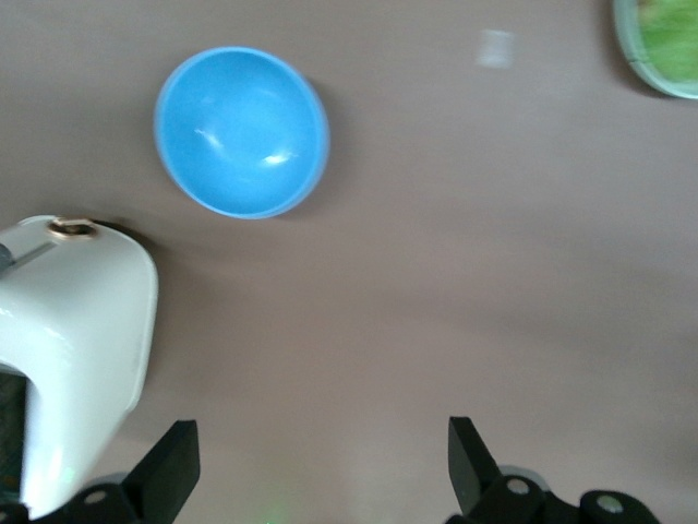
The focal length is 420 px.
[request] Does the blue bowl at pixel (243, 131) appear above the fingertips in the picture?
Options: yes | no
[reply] yes
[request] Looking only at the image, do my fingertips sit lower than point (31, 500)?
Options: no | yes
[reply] no
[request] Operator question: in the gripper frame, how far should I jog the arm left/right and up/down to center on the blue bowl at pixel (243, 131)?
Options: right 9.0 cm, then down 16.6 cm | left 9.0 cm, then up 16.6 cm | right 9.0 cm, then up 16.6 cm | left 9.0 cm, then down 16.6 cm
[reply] left 9.0 cm, then up 16.6 cm
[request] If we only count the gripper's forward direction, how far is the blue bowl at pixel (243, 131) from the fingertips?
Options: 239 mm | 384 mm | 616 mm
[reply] 239 mm
